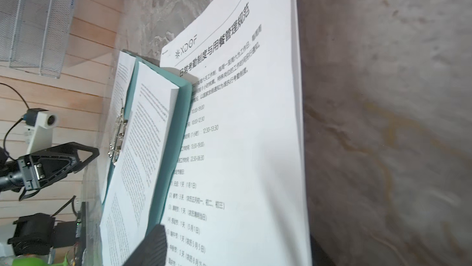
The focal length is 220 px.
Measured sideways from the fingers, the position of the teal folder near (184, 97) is 39 mm left.
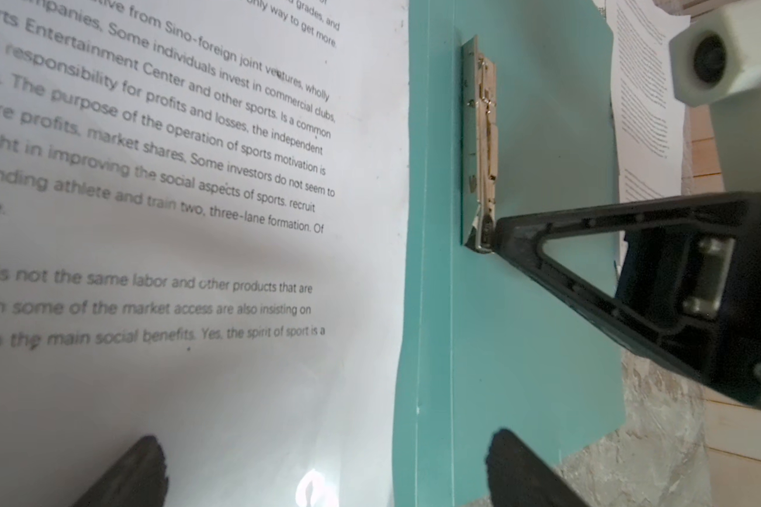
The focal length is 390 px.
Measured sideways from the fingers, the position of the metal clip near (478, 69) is 77 mm right.
